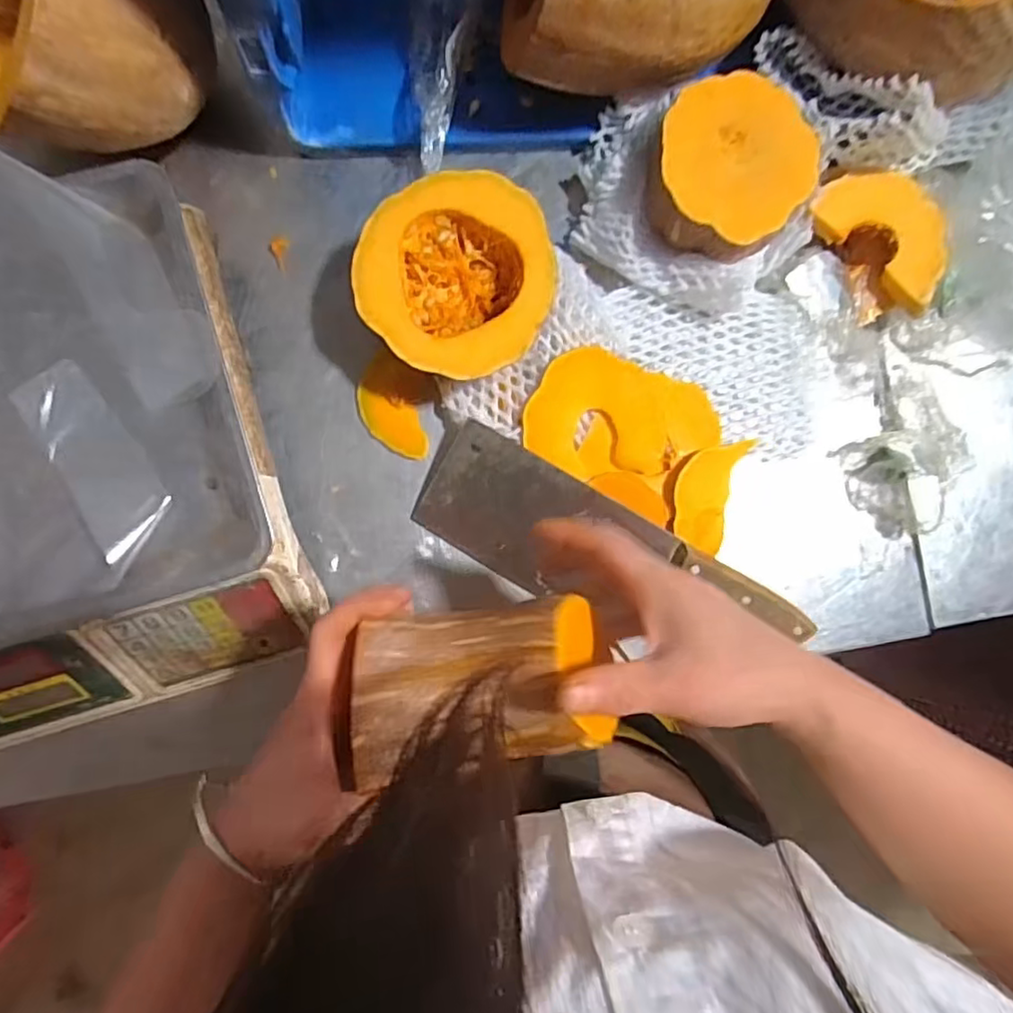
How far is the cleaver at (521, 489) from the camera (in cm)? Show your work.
Edge pixels: (444, 433), (804, 642)
Actual size ≈ 30.8 cm
Apparent size = √((804 − 444)² + (642 − 433)²) = 416 px
Focal length ≈ 640 px
Distance = focal length × actual size / apparent size = 640 × 30.8 / 416 = 47.4 cm
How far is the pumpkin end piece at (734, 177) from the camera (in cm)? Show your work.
Edge pixels: (735, 70), (735, 259)
Actual size ≈ 13.6 cm
Apparent size = 259 − 70 = 189 px
Distance = focal length × actual size / apparent size = 640 × 13.6 / 189 = 46.1 cm
